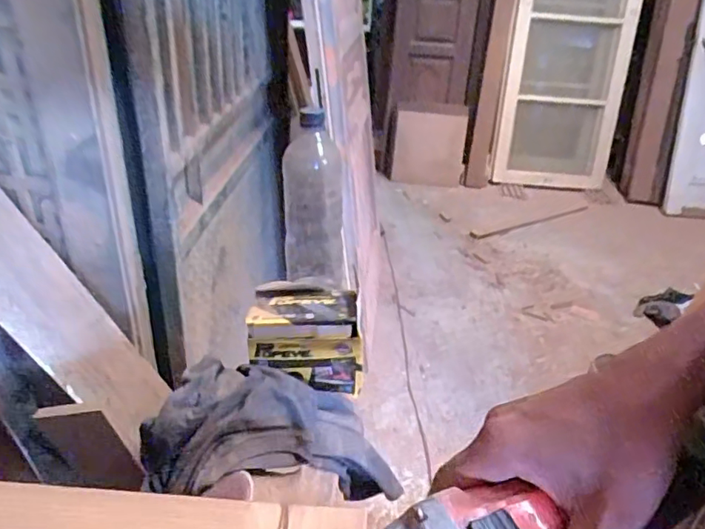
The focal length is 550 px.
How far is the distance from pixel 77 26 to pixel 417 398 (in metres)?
1.633

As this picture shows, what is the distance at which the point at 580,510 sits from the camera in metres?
0.258

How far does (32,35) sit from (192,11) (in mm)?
427

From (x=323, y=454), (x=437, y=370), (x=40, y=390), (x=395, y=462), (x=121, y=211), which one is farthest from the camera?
(x=437, y=370)

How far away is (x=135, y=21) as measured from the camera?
89.5cm

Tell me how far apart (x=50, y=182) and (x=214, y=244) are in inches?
21.33

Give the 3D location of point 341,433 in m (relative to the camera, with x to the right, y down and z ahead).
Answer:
(-0.014, 0.203, 0.656)

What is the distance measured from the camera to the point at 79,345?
2.570 feet

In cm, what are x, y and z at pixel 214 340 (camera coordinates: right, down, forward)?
(-39.0, 21.4, 154.5)

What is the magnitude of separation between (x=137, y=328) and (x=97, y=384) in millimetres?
271

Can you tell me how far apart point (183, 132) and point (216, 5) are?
1.241ft

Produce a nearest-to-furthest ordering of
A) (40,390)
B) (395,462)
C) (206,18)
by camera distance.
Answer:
(40,390)
(206,18)
(395,462)

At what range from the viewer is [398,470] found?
168.3 cm

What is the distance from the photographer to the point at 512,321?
103.04 inches

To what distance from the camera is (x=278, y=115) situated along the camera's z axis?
6.257 ft

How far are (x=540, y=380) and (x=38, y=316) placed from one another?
1957 mm

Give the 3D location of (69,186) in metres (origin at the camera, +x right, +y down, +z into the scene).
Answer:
(-0.452, -0.125, 0.873)

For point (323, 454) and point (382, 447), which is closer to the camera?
point (323, 454)

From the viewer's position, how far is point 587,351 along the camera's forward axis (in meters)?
2.430

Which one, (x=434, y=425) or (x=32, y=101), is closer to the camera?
(x=32, y=101)

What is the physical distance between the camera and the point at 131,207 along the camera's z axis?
3.209 ft

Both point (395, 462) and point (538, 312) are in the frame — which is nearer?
point (395, 462)

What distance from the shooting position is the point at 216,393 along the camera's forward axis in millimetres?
636
